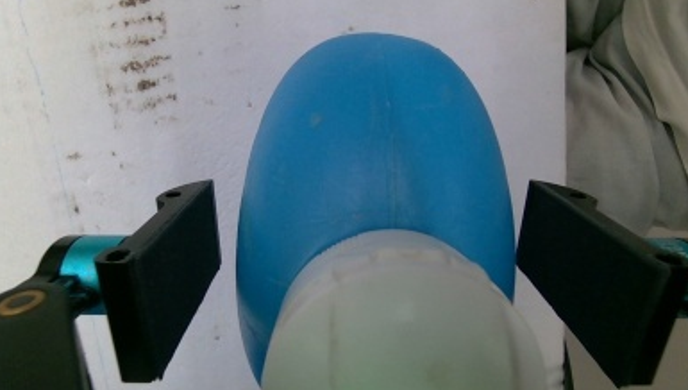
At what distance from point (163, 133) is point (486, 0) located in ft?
0.648

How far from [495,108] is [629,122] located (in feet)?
0.632

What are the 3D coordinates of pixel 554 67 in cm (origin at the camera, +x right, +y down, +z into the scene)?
(12.0, -7.3, 22.3)

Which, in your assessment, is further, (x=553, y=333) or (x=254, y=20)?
(x=553, y=333)

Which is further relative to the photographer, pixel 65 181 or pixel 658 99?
pixel 658 99

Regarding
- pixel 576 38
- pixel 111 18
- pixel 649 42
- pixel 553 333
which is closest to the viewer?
pixel 111 18

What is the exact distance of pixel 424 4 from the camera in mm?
215

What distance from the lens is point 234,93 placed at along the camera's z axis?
21.9 centimetres

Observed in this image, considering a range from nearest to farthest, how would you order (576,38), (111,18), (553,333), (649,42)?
(111,18), (553,333), (649,42), (576,38)

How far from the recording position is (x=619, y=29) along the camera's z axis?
0.352 m

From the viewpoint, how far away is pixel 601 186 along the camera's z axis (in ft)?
1.142

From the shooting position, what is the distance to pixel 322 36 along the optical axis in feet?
0.707

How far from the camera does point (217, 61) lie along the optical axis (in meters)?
0.215

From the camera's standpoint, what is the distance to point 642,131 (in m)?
0.333

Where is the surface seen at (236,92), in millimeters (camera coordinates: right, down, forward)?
(-61, -58, 219)

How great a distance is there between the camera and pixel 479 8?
21.6 cm

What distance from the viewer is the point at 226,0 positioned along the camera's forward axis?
0.690 feet

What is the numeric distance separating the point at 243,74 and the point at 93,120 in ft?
0.299

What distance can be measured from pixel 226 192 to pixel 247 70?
71mm

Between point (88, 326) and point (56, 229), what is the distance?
0.064 meters

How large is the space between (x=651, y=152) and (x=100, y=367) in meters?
0.450

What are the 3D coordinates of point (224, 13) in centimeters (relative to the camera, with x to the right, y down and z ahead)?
(-6.6, -10.0, 21.1)

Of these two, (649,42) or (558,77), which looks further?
(649,42)
